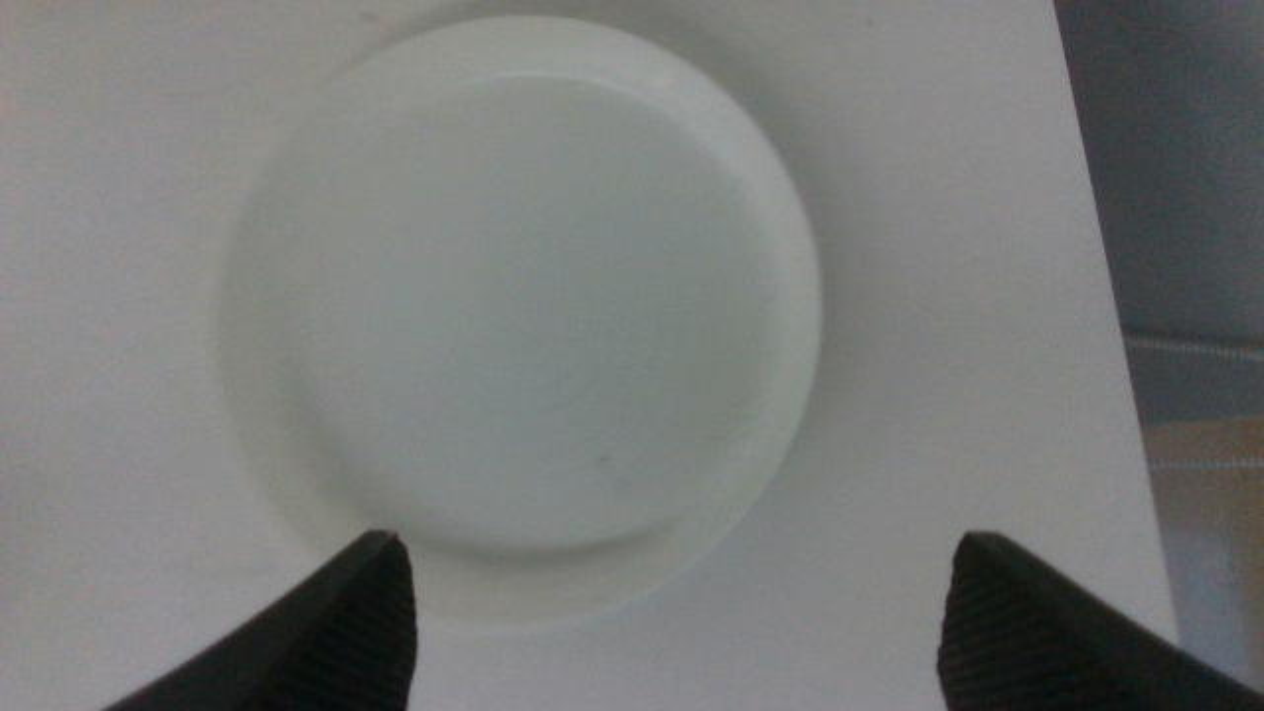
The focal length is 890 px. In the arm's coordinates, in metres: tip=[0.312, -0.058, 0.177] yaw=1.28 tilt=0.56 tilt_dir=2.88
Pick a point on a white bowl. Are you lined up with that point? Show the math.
White bowl: pixel (520, 324)
Spot straight below the gripper: (662, 570)
Gap right in the picture: about -0.045 m
Gap up in the picture: about 0.077 m
Picture right, in the arm's axes = (cos(yaw), sin(yaw)) = (cos(1.28), sin(1.28)) = (0.287, 0.958)
Picture up, in the arm's axes = (-sin(yaw), cos(yaw)) = (-0.958, 0.287)
Move = gap right * picture right + gap up * picture up = -0.045 * (0.287, 0.958) + 0.077 * (-0.958, 0.287) = (-0.087, -0.021) m
New position = tip + move = (0.312, -0.058) + (-0.087, -0.021) = (0.225, -0.079) m
Distance to move = sqrt((-0.087)^2 + (-0.021)^2) = 0.089 m
Lined up (within 0.02 m)? 0.089 >= 0.02, so no
